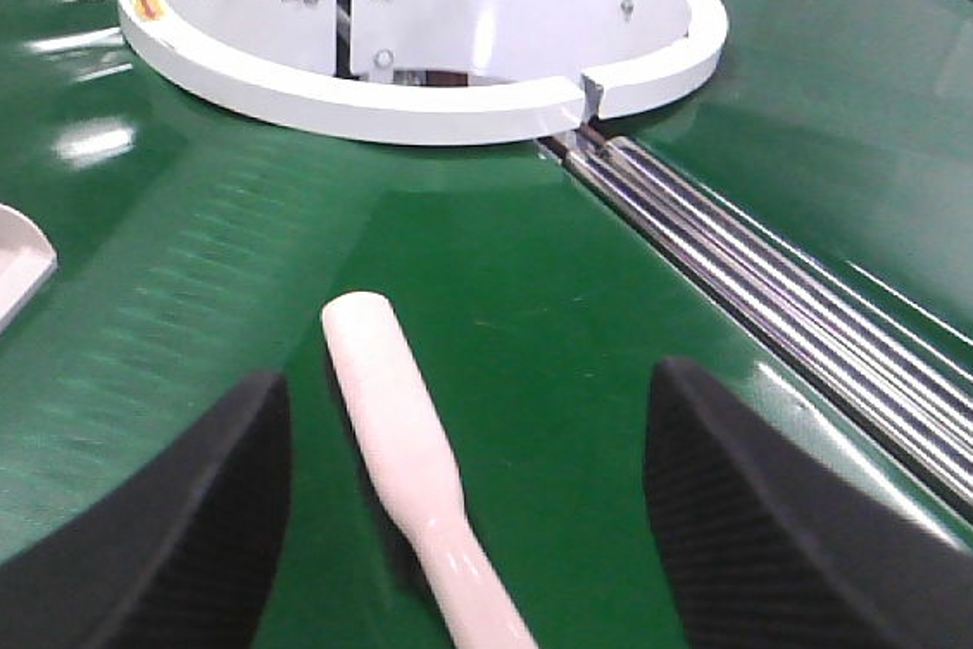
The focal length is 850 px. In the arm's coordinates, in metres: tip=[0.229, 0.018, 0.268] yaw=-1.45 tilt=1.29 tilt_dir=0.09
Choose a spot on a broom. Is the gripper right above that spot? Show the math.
Broom: pixel (404, 432)
Spot straight below the gripper: below the picture
Gap right in the picture: about -0.002 m
Gap up in the picture: about 0.169 m
Picture right, in the arm's axes = (cos(yaw), sin(yaw)) = (cos(-1.45), sin(-1.45)) = (0.121, -0.993)
Picture up, in the arm's axes = (-sin(yaw), cos(yaw)) = (0.993, 0.121)
Move = gap right * picture right + gap up * picture up = -0.002 * (0.121, -0.993) + 0.169 * (0.993, 0.121) = (0.168, 0.022) m
Target = tip + move = (0.229, 0.018) + (0.168, 0.022) = (0.397, 0.040) m
Length of the move = sqrt(0.168^2 + 0.022^2) = 0.169 m
Lined up (within 0.02 m)? 0.169 >= 0.02, so no
